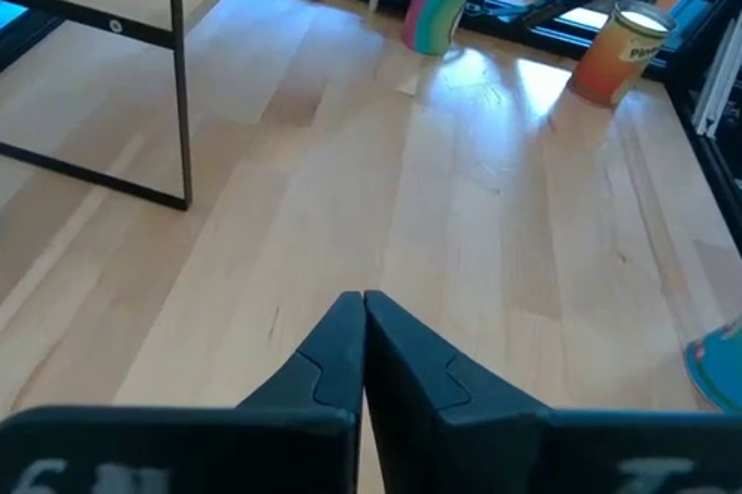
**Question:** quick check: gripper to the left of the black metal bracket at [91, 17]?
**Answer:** no

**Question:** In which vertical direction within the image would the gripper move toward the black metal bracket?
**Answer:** up

